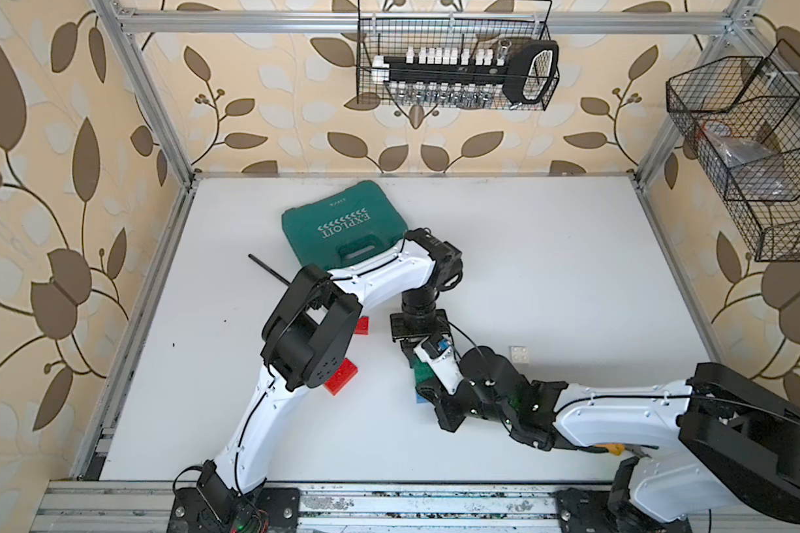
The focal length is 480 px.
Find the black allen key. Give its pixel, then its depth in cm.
(261, 264), 106.0 cm
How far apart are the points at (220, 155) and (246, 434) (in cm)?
78.2
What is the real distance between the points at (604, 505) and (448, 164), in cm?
79.2
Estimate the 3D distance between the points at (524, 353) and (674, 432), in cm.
43.5
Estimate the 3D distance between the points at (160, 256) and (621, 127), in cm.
113.8
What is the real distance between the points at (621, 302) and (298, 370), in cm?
74.9
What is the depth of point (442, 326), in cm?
83.6
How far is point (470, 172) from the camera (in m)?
1.25
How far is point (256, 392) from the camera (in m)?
0.62
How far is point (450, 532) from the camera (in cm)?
74.3
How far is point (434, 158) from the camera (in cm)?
123.0
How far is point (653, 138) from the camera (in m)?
1.17
